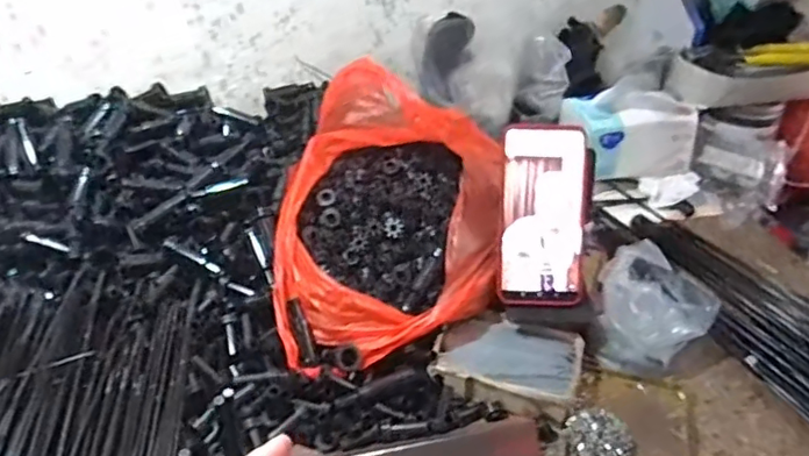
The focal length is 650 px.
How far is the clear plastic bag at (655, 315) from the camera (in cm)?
62.4
